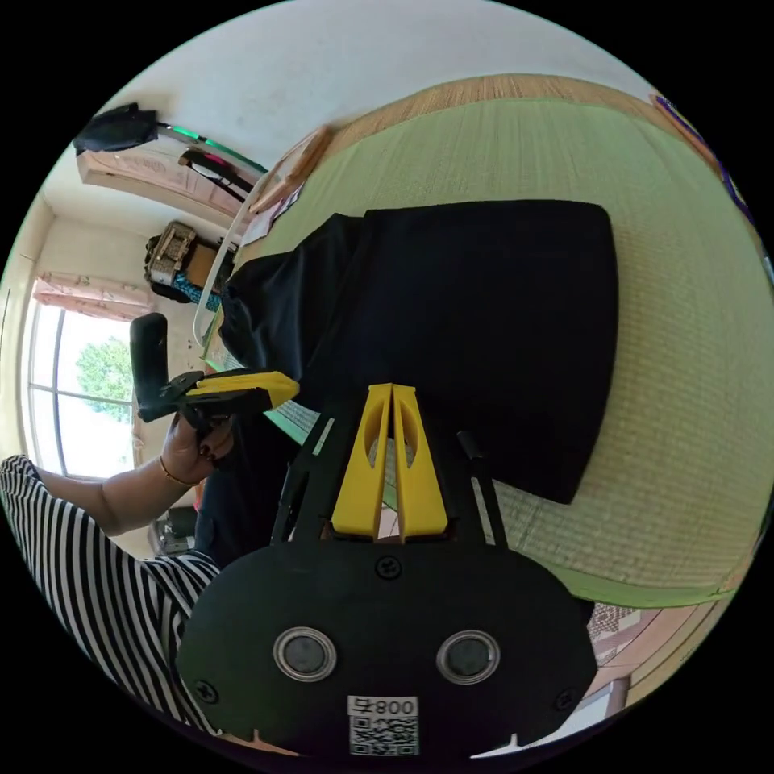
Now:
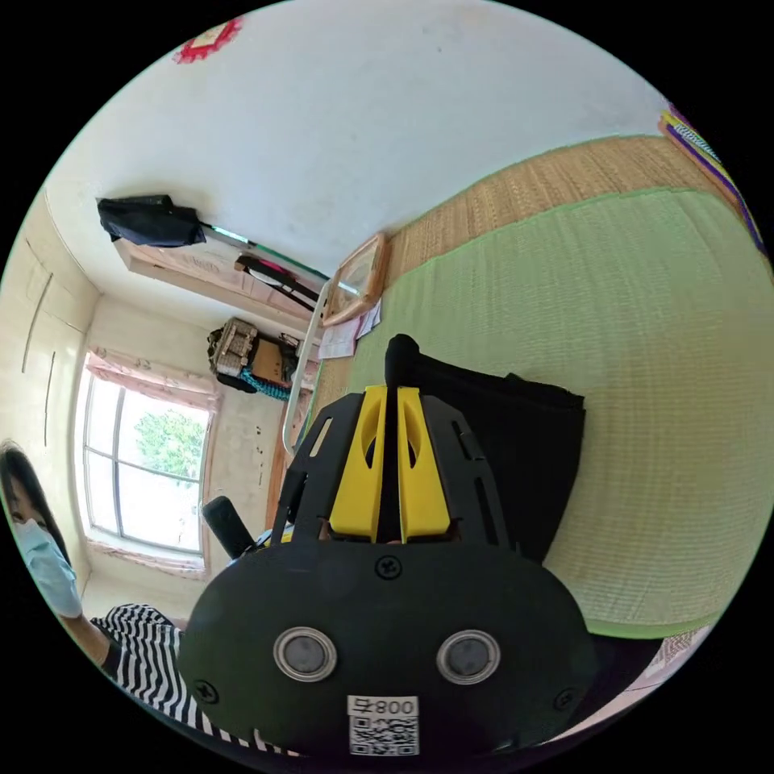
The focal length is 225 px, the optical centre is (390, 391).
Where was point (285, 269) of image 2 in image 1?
[228, 163]
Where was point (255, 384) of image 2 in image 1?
[188, 292]
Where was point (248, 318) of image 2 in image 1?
[188, 220]
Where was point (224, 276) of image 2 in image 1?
[169, 176]
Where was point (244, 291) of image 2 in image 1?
[187, 191]
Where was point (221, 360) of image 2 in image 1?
[155, 266]
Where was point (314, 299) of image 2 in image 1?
[248, 191]
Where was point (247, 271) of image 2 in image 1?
[190, 165]
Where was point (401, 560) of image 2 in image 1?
on the gripper
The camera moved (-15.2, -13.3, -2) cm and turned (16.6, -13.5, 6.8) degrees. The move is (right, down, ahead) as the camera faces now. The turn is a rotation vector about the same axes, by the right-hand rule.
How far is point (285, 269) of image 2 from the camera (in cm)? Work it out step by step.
Same point in image 1: (228, 163)
Lens distortion: too large to triangulate
Depth by eye ≈ 100.6 cm
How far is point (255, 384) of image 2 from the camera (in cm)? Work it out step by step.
Same point in image 1: (188, 292)
Lens distortion: too large to triangulate
Depth by eye ≈ 203.8 cm
